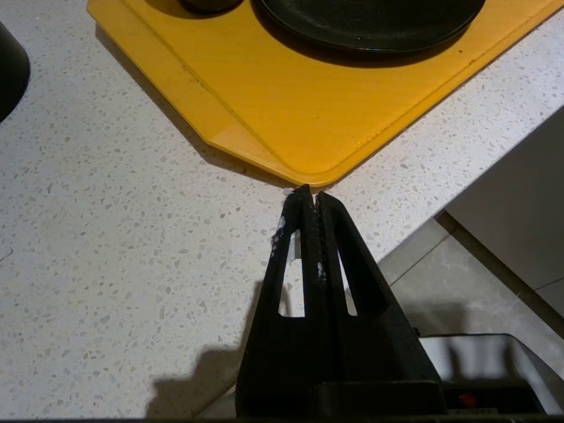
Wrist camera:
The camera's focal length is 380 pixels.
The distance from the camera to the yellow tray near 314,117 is 29.6 cm.
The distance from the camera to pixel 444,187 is 27.2 cm.
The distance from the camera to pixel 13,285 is 24.3 cm.
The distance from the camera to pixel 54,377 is 21.8 cm.
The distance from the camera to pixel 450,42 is 33.1 cm.
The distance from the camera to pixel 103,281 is 24.3 cm.
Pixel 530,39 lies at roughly 33.6 cm from the camera.
